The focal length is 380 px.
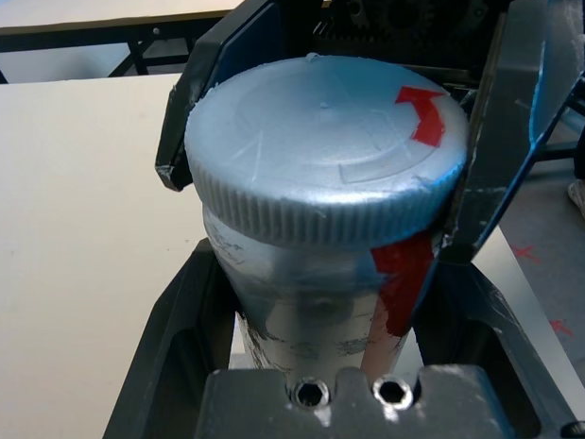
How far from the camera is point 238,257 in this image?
7.8 cm

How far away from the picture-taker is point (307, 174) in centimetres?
6.8

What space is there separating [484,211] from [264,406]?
0.165 feet

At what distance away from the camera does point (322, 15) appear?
0.135 metres

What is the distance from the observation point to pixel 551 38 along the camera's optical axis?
7.9 cm

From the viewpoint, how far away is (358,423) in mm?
57

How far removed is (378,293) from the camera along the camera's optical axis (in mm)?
77

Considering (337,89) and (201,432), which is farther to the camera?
(337,89)

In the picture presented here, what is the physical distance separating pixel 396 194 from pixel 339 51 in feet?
0.292

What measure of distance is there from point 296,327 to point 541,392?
0.160 ft

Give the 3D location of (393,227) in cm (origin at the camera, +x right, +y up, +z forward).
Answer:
(1.8, -0.1, 6.7)

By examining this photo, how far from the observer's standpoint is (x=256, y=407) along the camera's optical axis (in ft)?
0.198

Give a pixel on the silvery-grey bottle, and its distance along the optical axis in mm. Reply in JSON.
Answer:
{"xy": [309, 306], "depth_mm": 79}

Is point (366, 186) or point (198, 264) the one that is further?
point (198, 264)

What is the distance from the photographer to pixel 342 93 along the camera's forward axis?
8.5 centimetres

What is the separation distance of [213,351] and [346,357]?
3.4 cm

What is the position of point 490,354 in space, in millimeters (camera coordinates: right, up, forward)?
(42, -29, 78)
